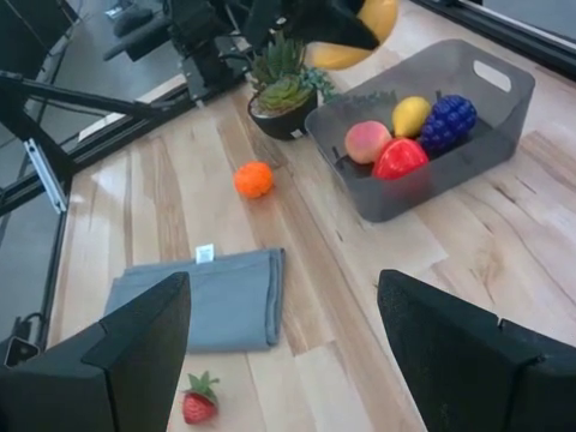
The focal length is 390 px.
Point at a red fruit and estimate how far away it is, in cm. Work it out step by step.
Position in the image: (403, 157)
Opposite edges: (372, 170), (420, 146)
Apparent size = sqrt((420 - 372)**2 + (170 - 146)**2) = 54 px
Physical size ~ 5.3 cm
Distance from the camera = focal length * physical size / apparent size = 390 * 5.3 / 54 = 38.3 cm
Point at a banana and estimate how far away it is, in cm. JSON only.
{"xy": [336, 58], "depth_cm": 37.0}
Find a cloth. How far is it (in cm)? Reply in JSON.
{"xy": [235, 324], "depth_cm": 40.3}
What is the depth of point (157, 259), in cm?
53.8
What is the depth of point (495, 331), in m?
0.068
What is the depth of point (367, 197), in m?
0.393
